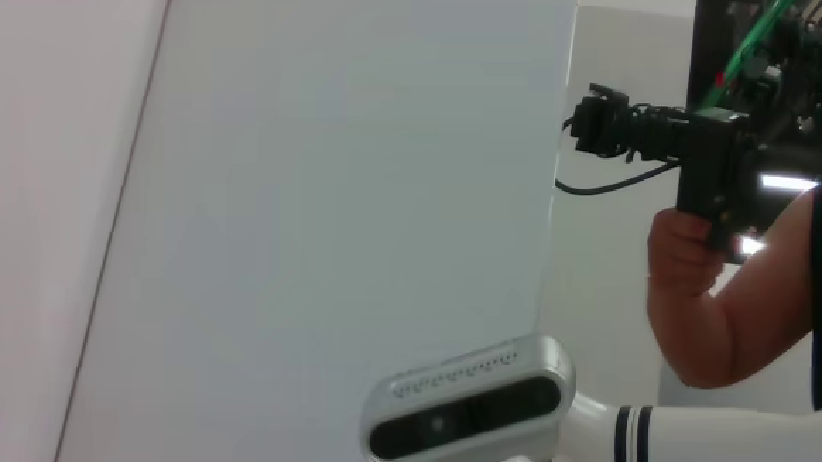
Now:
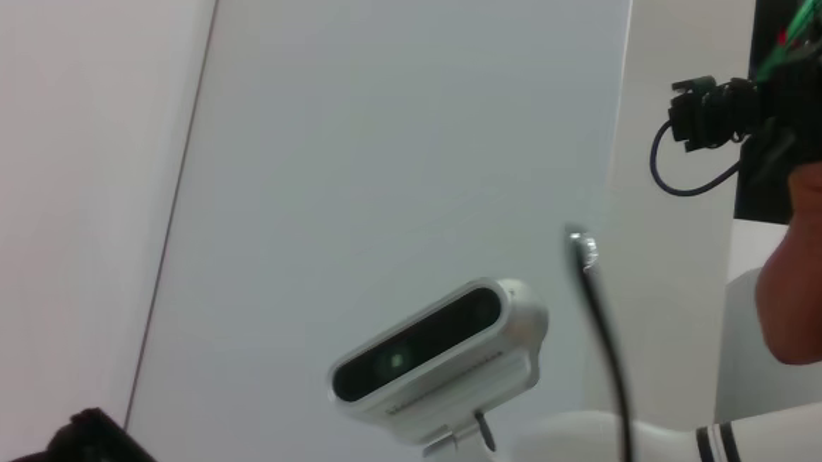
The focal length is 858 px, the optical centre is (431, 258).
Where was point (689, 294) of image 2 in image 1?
[629, 333]
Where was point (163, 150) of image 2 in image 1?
[96, 197]
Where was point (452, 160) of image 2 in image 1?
[392, 209]
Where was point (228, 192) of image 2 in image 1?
[163, 240]
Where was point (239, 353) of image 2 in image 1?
[172, 405]
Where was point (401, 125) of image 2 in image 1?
[342, 173]
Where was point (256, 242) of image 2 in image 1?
[191, 290]
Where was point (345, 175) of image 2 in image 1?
[284, 224]
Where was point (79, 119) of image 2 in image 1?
[8, 169]
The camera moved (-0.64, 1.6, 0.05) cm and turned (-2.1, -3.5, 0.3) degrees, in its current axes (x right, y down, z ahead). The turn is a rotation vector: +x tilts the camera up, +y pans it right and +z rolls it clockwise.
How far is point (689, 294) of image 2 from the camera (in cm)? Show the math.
Same point in image 1: (629, 333)
Lens distortion: small
With the camera's turn undone = (629, 333) rotated by (2.1, 3.5, -0.3) degrees = (685, 301)
Shift in y = 301 − 294 = 7 px, too small to triangulate
Estimated depth ≈ 192.7 cm
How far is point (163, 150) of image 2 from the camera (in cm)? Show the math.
Same point in image 1: (96, 197)
Lens distortion: small
With the camera's turn undone = (96, 197) rotated by (2.1, 3.5, -0.3) degrees = (154, 169)
Shift in y = 169 − 150 = 19 px
Pixels from centre = 169 − 258 = -89 px
Depth = (focal length × move down − pixels from centre × move ahead) ÷ shift = (858 × 1.6 − (-89) × 0.05) ÷ 19 = (1372.8 − (-4.45)) ÷ 19 = 1377.25 ÷ 19 = 72.5 cm
